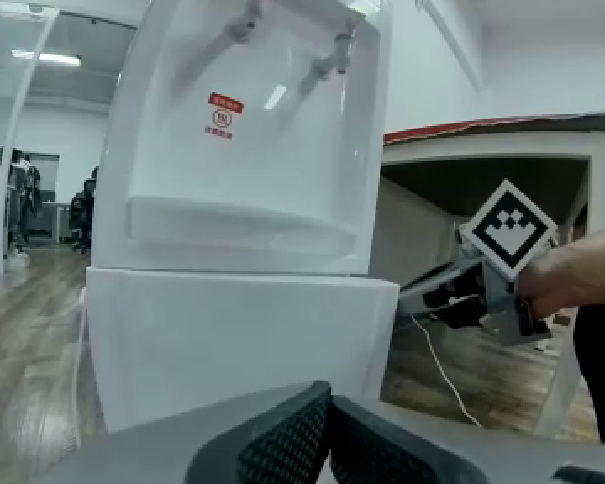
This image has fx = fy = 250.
Distance of pixel (150, 271) from the lens (inches)?
That's 7.5 inches.
20 inches — is pixel (279, 83) closer than that to the camera? Yes or no?
Yes
Distance between pixel (175, 135) and pixel (420, 160) please
Use inches.
It comes to 23.4 inches.
how far pixel (279, 83) from pixel (384, 269)
Use inches.
It's about 40.4 inches.
